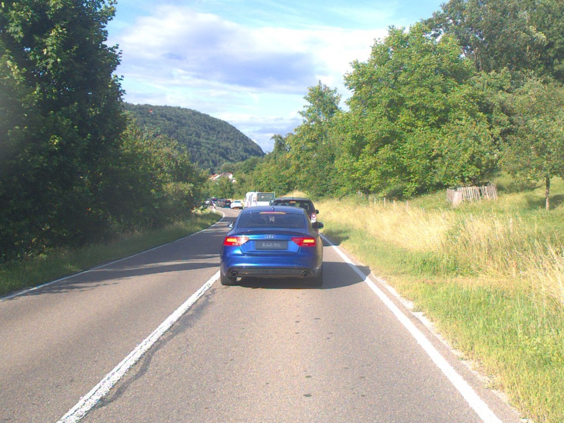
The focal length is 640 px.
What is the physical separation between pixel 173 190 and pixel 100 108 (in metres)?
22.9

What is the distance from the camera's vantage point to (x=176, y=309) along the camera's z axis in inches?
348

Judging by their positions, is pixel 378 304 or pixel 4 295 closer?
pixel 378 304

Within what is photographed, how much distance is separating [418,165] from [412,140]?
1.95m

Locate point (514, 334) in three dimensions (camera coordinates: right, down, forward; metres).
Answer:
(2.46, 1.23, 6.69)

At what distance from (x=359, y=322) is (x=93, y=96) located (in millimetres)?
10874

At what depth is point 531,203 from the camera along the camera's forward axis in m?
29.1

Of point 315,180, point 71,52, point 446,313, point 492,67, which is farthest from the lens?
point 315,180

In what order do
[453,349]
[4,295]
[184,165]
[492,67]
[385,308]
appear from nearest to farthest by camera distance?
[453,349] < [385,308] < [4,295] < [184,165] < [492,67]

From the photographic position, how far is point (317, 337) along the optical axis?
7143 mm

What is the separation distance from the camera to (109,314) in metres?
8.42

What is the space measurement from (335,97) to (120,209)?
5746cm

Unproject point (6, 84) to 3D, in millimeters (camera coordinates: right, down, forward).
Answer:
(-5538, -2424, 12989)

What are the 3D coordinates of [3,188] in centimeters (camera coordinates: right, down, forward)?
(-563, -45, 1313)

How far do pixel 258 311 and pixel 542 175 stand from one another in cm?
1955

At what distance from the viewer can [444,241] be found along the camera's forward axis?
55.8 feet

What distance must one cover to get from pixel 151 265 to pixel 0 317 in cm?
656

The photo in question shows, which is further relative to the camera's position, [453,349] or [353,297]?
[353,297]

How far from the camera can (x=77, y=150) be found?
1530 centimetres

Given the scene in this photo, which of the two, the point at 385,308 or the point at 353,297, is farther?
the point at 353,297

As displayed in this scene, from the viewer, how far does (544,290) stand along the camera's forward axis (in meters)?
8.89

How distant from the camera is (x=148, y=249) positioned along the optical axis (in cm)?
2001

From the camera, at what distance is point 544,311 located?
21.6ft
